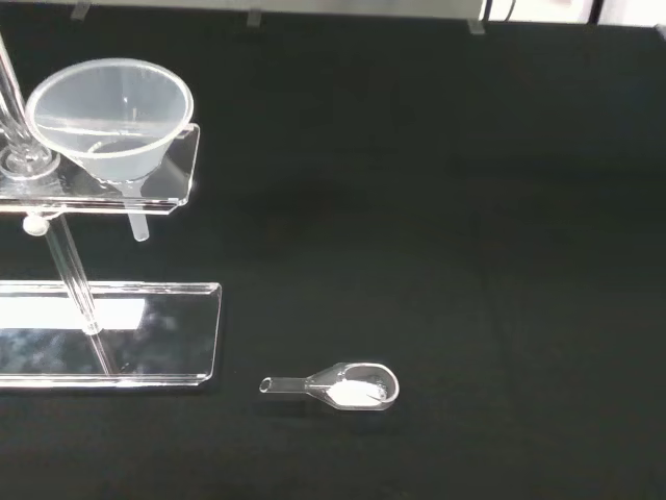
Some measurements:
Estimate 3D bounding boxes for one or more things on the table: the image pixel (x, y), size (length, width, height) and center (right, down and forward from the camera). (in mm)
- clear glass scoop: [342, 385], [105, 31, 21], [-3, 106, 494] mm

